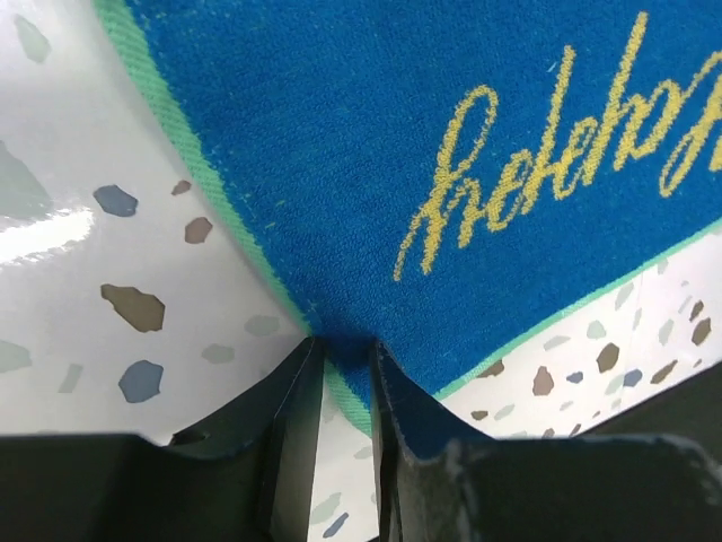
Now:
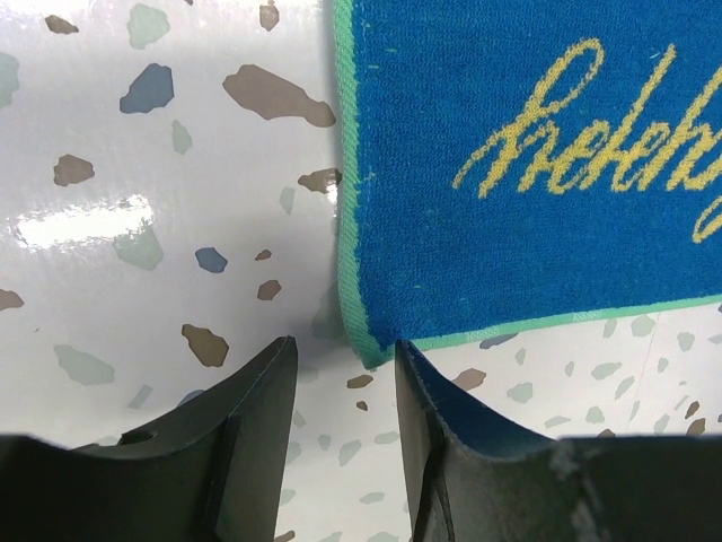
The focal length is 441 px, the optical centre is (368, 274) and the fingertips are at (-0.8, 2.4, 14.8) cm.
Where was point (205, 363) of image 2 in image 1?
[140, 328]
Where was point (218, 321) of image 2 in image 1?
[143, 277]
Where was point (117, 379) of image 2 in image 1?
[36, 362]
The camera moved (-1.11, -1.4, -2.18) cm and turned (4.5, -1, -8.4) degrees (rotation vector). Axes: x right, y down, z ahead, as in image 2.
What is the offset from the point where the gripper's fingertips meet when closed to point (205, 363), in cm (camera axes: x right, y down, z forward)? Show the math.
Same point in image 1: (140, 328)
Lens distortion: small
With the camera's turn undone = (140, 328) rotated by (-4.5, 1, 8.4) degrees = (140, 329)
Disparity in x = 140 − 205 = -65 px
Pixels from centre = 140 − 368 = -228 px
Depth = (focal length × move right − pixels from centre × move ahead) / disparity = (441 × (-1.11) − (-228) × (-2.18)) / (-65) = (-489.51 − 497.04) / (-65) = -986.55 / (-65) = 15.2 cm
Right of the camera = (x − centre x) × depth / focal length = (205 − 368) × 15.2 / 441 = -5.6 cm
Down from the camera = (y − centre y) × depth / focal length = (363 − 274) × 15.2 / 441 = 3.1 cm
Offset = (right, down, depth) − fingertips = (-5.6, 3.1, 15.2) − (-0.8, 2.4, 14.8) = (-4.8, 0.7, 0.4) cm
Is that point where the fingertips would close? maybe
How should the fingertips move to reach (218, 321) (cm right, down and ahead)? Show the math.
Same point in image 1: (143, 277)
Lens distortion: small
With the camera's turn undone = (143, 277) rotated by (-4.5, 1, 8.4) degrees = (152, 279)
Disparity in x = 152 − 218 = -66 px
Pixels from centre = 152 − 368 = -216 px
Depth = (focal length × move right − pixels from centre × move ahead) / disparity = (441 × (-1.11) − (-216) × (-2.18)) / (-66) = (-489.51 − 470.88) / (-66) = -960.39 / (-66) = 14.6 cm
Right of the camera = (x − centre x) × depth / focal length = (218 − 368) × 14.6 / 441 = -5.0 cm
Down from the camera = (y − centre y) × depth / focal length = (321 − 274) × 14.6 / 441 = 1.6 cm
Offset = (right, down, depth) − fingertips = (-5.0, 1.6, 14.6) − (-0.8, 2.4, 14.8) = (-4.2, -0.8, -0.2) cm
Is that point where the fingertips would close? maybe
